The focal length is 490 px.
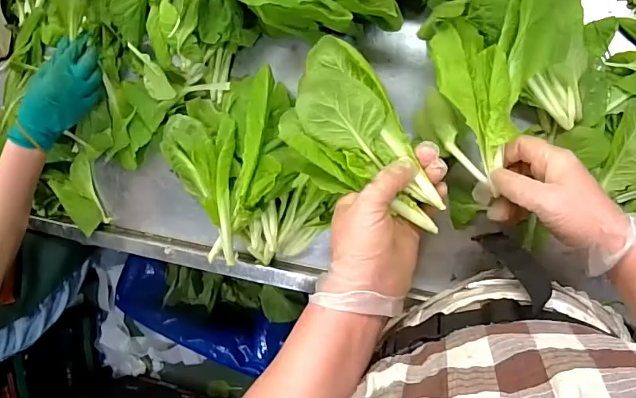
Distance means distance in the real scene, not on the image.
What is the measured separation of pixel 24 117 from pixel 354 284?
1.429 ft

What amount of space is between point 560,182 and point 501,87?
0.09 meters

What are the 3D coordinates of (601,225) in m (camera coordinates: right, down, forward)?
(0.212, 0.014, 0.323)

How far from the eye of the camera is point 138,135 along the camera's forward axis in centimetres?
56.6

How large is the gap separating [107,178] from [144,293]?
323 mm

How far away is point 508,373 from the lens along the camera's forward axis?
25.0 centimetres

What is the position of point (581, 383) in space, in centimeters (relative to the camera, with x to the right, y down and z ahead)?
(13.1, 9.1, 20.6)

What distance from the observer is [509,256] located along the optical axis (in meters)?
0.38

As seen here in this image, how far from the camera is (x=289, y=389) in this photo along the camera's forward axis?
33.7 centimetres

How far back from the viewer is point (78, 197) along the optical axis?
61.3 centimetres

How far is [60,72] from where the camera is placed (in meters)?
0.49

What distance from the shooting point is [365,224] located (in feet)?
1.21

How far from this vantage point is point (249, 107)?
1.628 ft

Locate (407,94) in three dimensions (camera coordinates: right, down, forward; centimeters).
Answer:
(8.9, -11.0, 49.6)

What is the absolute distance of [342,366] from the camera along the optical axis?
13.72 inches
